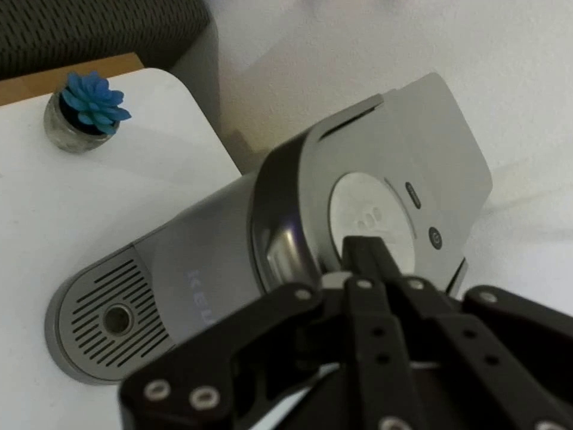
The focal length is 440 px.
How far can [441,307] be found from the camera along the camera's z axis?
4.54 inches

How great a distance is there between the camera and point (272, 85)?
739mm

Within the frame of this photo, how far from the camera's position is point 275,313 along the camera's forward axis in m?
0.11

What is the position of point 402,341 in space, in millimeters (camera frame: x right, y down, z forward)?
(25, 27, 95)

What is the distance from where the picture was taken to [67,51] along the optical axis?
532mm

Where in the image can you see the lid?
(365, 200)

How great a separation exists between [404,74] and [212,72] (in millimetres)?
348

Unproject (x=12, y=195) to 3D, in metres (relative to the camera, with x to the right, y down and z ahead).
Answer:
(-0.229, -0.016, 0.368)

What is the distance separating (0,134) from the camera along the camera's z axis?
1.240 ft

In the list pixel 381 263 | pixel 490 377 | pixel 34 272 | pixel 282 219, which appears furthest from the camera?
pixel 34 272

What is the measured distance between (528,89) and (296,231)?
0.50 meters

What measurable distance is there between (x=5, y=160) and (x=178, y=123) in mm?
191

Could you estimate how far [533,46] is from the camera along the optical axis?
20.52 inches

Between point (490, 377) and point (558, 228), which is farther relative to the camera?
point (558, 228)

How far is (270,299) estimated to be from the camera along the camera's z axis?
0.386 feet

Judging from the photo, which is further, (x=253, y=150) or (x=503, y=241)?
(x=253, y=150)

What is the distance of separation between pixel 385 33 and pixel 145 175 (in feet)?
1.25

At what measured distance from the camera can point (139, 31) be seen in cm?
61.2
